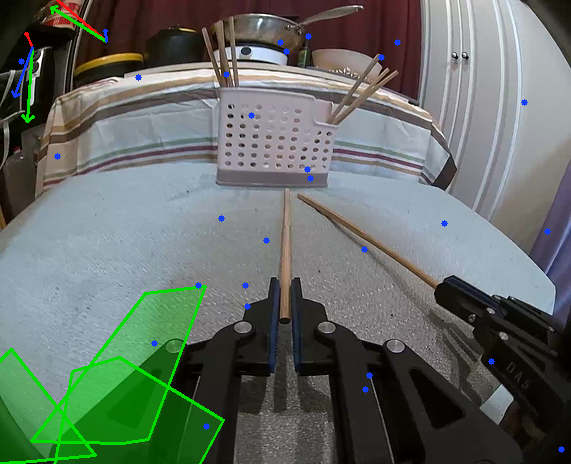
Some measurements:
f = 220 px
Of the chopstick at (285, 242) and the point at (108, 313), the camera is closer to the point at (108, 313).
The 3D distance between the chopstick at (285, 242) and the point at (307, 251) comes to 2.3 centimetres.
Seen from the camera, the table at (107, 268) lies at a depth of 14.0 centimetres.
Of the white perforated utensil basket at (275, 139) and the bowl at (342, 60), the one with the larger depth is the bowl.
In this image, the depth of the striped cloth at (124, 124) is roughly 39.5 centimetres.
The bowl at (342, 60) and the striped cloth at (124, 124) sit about 61.8 centimetres from each other.
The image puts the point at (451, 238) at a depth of 25.5 centimetres.
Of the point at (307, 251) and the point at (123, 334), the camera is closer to the point at (123, 334).
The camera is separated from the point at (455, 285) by 11.8 centimetres.
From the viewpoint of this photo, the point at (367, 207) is 30.3 centimetres away.
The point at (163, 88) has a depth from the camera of 37.6 centimetres.
